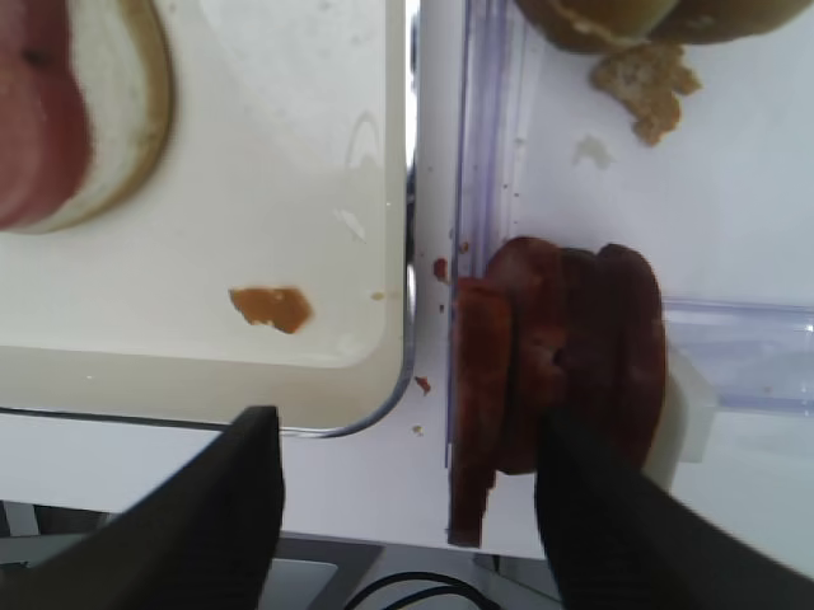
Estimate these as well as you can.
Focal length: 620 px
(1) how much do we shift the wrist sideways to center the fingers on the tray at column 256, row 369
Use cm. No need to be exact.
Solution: The left/right displacement of the tray at column 256, row 369 relative to the tool tip is 5 cm left.
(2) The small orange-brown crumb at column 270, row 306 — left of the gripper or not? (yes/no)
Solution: yes
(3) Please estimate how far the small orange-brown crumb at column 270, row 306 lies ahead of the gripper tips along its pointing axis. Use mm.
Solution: The axial distance from the jaws to the small orange-brown crumb at column 270, row 306 is 84 mm.
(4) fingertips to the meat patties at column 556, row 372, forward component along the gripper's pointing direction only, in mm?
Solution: Along the tool axis, the meat patties at column 556, row 372 sits beyond the tool tip by 19 mm.
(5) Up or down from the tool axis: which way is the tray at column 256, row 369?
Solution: To aim directly at the tray at column 256, row 369, the end effector must shift, in its own frame, down.
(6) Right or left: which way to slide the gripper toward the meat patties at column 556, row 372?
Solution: Aligning the TCP with the meat patties at column 556, row 372 requires a shift to the right.
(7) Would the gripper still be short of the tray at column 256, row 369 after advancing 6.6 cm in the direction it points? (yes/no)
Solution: yes
